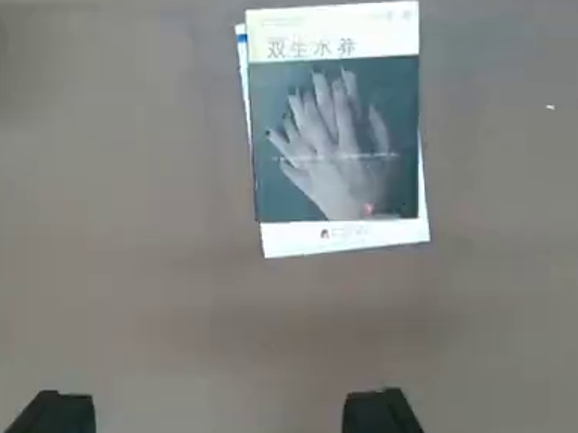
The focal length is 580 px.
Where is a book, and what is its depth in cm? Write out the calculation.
Position in the image: (327, 72)
Opposite edges: (326, 6), (340, 250)
Apparent span = sqrt((340 - 326)**2 + (250 - 6)**2) = 244 px
Actual span ~ 24.2 cm
Distance from the camera = focal length * actual span / apparent span = 580 * 24.2 / 244 = 57.5 cm
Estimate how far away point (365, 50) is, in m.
0.560
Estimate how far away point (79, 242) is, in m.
0.670
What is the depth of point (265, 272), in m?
0.661
